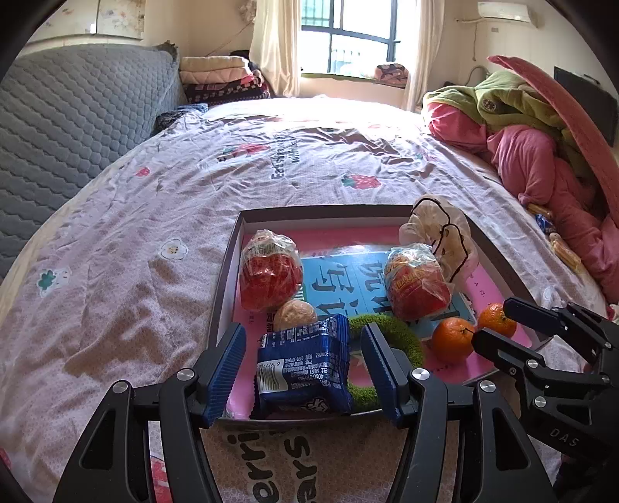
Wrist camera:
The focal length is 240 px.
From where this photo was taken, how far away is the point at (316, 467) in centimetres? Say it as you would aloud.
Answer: eleven centimetres
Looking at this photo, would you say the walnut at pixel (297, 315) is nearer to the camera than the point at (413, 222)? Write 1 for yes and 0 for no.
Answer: 1
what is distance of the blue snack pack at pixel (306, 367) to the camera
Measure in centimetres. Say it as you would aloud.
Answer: thirteen centimetres
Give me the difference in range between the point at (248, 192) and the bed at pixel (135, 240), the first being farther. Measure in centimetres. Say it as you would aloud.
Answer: ten centimetres
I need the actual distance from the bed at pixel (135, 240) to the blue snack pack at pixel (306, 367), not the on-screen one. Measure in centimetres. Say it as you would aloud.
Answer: twenty-seven centimetres
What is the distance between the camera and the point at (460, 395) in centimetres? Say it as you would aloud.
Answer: six centimetres
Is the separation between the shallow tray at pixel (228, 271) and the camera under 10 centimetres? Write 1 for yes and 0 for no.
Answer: 0
